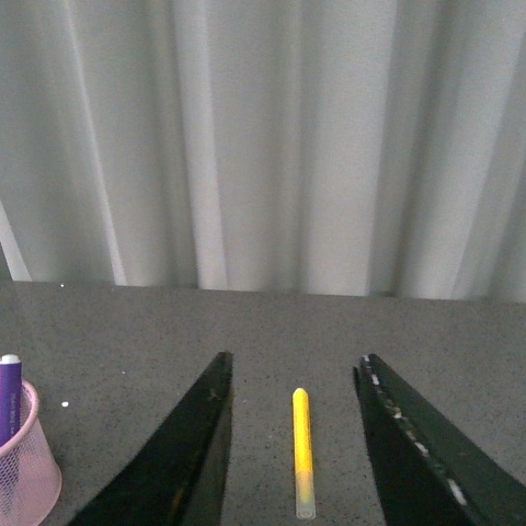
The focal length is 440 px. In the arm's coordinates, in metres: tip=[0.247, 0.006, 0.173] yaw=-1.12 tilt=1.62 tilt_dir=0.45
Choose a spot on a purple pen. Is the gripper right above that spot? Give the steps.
Purple pen: at (9, 367)
Spot straight below the gripper: below the picture
Error right in the picture ~ -0.198 m
Error up in the picture ~ 0.181 m
Picture right, in the arm's axes = (cos(yaw), sin(yaw)) = (cos(-1.12), sin(-1.12)) = (0.436, -0.900)
Picture up, in the arm's axes = (-sin(yaw), cos(yaw)) = (0.900, 0.436)
Move = error right * picture right + error up * picture up = -0.198 * (0.436, -0.900) + 0.181 * (0.900, 0.436) = (0.077, 0.257) m
Target = tip + move = (0.247, 0.006) + (0.077, 0.257) = (0.324, 0.263) m
Length of the move = sqrt(0.077**2 + 0.257**2) = 0.268 m
Lined up (within 0.02 m)? 0.268 >= 0.02, so no
